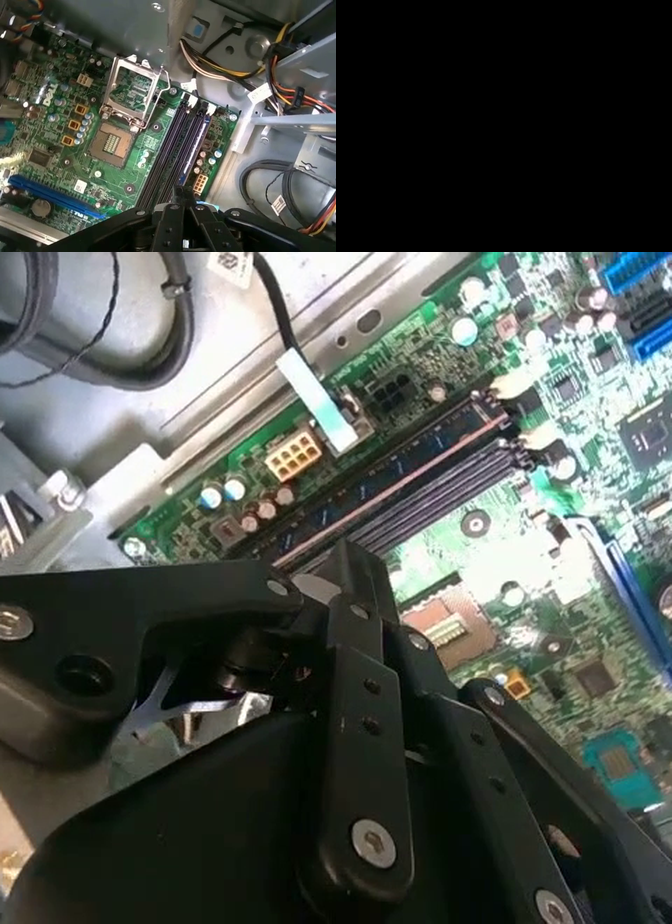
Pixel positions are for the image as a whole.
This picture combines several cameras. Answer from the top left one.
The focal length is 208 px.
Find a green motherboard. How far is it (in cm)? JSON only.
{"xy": [58, 131], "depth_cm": 22.7}
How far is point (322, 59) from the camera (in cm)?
14.8
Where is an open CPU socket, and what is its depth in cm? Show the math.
Pixel: (113, 142)
Edges: (94, 137), (128, 151)
Span in the image = √((128 − 94)² + (151 − 137)²) = 37 px
Physical span ≈ 4.0 cm
Depth = focal length × physical span / span in the image = 208 × 4.0 / 37 = 22.5 cm
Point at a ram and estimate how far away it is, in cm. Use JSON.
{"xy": [192, 143], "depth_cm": 22.3}
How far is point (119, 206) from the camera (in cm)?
23.0
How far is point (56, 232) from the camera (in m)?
0.22
